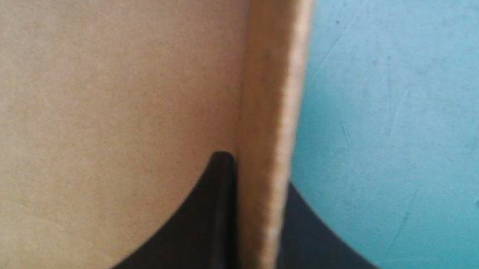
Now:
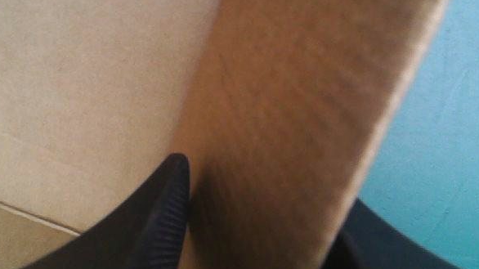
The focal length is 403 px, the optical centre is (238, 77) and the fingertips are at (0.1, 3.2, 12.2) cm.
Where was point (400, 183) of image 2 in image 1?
[363, 193]
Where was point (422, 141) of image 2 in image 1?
[377, 154]
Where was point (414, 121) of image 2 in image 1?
[369, 137]
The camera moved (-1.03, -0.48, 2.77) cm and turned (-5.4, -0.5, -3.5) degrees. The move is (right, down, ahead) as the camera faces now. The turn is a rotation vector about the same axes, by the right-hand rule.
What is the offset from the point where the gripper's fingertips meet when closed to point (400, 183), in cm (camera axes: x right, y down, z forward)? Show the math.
Same point in image 1: (363, 193)
Lens distortion: small
Without the rotation = (363, 193) rotated by (5.4, 0.5, 3.5) degrees = (358, 160)
Shift in x = 358 − 400 = -42 px
Pixels from centre = 358 − 238 = 120 px
Depth = (focal length × move right − pixels from centre × move ahead) ÷ shift = (403 × (-1.03) − 120 × 2.77) ÷ (-42) = (-415.09 − 332.4) ÷ (-42) = -747.49 ÷ (-42) = 17.8 cm
Right of the camera = (x − centre x) × depth ÷ focal length = (400 − 238) × 17.8 ÷ 403 = 7.2 cm
Down from the camera = (y − centre y) × depth ÷ focal length = (183 − 77) × 17.8 ÷ 403 = 4.7 cm
From the fingertips = (right, down, depth) − fingertips = (7.2, 4.7, 17.8) − (0.1, 3.2, 12.2) = (7.1, 1.5, 5.6) cm
Would closing now pinch that exact spot? no
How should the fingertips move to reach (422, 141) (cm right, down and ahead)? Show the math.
Same point in image 1: (377, 154)
Lens distortion: small
Without the rotation = (377, 154) rotated by (5.4, 0.5, 3.5) degrees = (375, 124)
Shift in x = 375 − 422 = -47 px
Pixels from centre = 375 − 238 = 137 px
Depth = (focal length × move right − pixels from centre × move ahead) ÷ shift = (403 × (-1.03) − 137 × 2.77) ÷ (-47) = (-415.09 − 379.49) ÷ (-47) = -794.58 ÷ (-47) = 16.9 cm
Right of the camera = (x − centre x) × depth ÷ focal length = (422 − 238) × 16.9 ÷ 403 = 7.7 cm
Down from the camera = (y − centre y) × depth ÷ focal length = (141 − 77) × 16.9 ÷ 403 = 2.7 cm
From the fingertips = (right, down, depth) − fingertips = (7.7, 2.7, 16.9) − (0.1, 3.2, 12.2) = (7.6, -0.5, 4.7) cm
Would closing now pinch that exact spot? no
